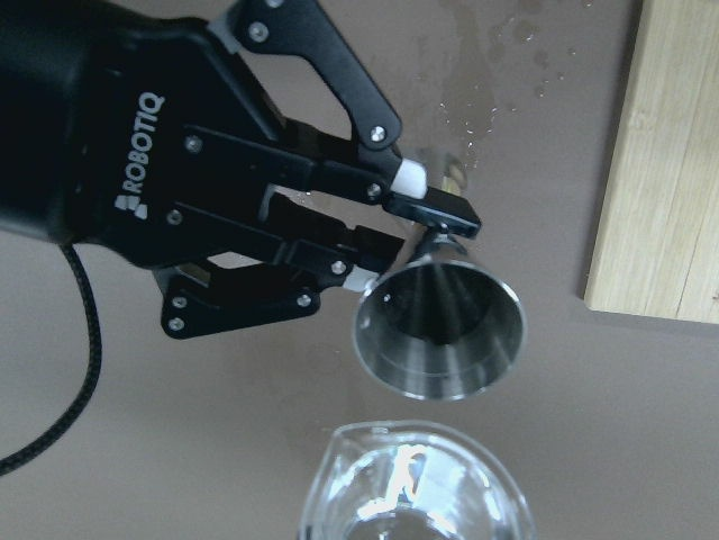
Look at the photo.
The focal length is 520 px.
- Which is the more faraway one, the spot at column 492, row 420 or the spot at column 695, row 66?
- I'd go with the spot at column 492, row 420.
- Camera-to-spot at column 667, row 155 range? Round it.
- 36 centimeters.
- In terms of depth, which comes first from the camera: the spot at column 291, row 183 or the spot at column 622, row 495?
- Going with the spot at column 291, row 183.
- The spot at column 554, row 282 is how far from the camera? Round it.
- 42 centimeters from the camera.
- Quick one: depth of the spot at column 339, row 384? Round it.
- Looks like 49 centimeters.
